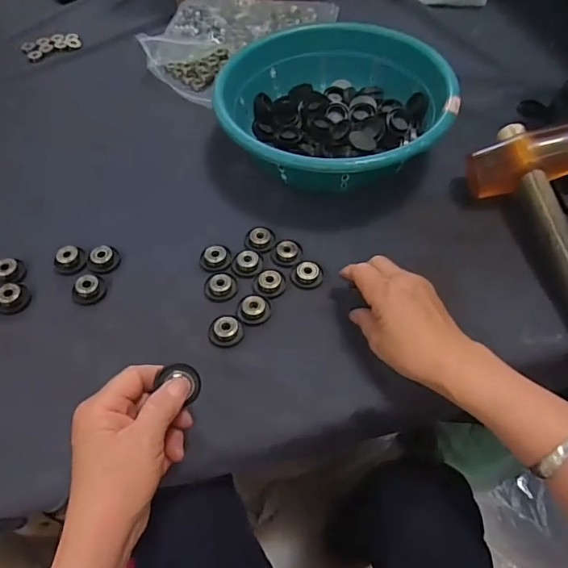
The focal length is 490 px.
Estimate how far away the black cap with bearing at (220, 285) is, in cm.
47.4
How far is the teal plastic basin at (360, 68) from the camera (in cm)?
56.5
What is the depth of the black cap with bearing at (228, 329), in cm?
44.6
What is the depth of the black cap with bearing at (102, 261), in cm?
49.2
